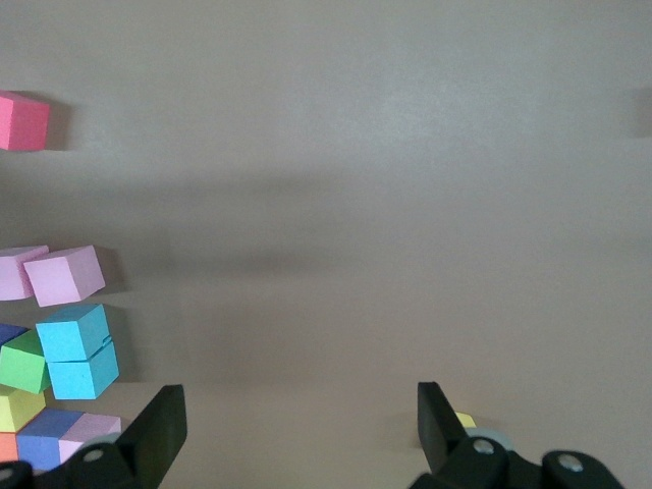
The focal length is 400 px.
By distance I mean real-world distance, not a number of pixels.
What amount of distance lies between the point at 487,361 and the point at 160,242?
1.660 ft

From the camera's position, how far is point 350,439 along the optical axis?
62.6 cm

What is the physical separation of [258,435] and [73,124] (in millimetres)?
530

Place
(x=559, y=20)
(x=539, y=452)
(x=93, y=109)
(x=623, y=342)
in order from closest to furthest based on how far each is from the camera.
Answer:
(x=559, y=20), (x=93, y=109), (x=623, y=342), (x=539, y=452)

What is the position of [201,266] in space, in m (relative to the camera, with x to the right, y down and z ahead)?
(-0.182, 0.029, 0.563)

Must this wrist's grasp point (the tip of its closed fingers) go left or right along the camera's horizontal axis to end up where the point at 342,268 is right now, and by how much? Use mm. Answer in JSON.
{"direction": "right", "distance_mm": 31}

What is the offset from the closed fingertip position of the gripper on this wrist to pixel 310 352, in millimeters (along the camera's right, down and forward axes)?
(-17, 100, 426)

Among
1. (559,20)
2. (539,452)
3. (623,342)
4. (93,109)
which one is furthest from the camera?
(539,452)

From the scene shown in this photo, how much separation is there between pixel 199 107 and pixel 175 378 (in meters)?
0.405

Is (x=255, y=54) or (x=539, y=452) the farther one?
(x=539, y=452)

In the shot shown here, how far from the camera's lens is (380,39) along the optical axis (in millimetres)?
482

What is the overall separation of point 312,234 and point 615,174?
0.407m

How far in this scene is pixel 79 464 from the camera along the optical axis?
0.099 metres

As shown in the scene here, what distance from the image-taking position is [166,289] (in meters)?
0.574

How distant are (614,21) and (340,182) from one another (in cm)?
37.9

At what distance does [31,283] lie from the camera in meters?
0.529

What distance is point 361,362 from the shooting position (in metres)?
0.591

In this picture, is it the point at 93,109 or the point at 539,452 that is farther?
the point at 539,452

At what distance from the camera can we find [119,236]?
21.90 inches

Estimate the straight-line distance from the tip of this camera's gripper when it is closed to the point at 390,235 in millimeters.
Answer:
397

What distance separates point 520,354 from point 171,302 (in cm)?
51.9

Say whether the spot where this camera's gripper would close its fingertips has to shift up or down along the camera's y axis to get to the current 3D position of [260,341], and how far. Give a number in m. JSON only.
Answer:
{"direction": "down", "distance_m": 0.083}

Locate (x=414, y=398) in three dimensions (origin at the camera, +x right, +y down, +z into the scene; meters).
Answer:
(0.131, 0.235, 0.603)

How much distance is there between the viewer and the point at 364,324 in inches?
22.66

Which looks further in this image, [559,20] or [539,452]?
[539,452]

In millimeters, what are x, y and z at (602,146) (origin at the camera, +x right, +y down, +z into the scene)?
(353, -129, 503)

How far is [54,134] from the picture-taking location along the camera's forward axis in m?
0.525
